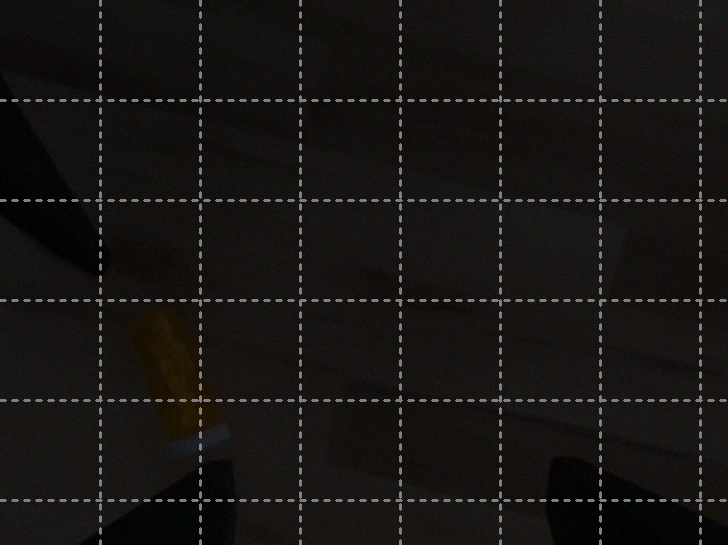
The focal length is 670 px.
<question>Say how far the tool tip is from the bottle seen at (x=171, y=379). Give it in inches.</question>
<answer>7.5</answer>
